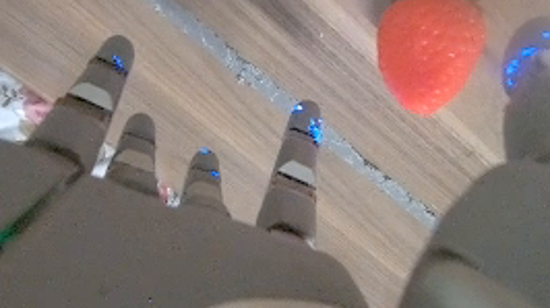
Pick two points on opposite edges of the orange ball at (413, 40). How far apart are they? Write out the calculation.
Actual span: about 3.6 cm
Opposite edges: (381, 22), (470, 72)
Span in the image = sqrt((470 - 381)^2 + (72 - 22)^2) = 102 px
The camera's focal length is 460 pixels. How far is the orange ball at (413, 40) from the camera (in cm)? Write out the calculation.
Distance from the camera = focal length * actual span / span in the image = 460 * 3.6 / 102 = 16.2 cm
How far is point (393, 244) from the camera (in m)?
0.373
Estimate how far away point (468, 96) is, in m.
0.221
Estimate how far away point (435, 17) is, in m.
0.169
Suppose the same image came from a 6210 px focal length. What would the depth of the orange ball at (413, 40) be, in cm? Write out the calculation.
Distance from the camera = focal length * actual span / span in the image = 6210 * 3.6 / 102 = 219.2 cm
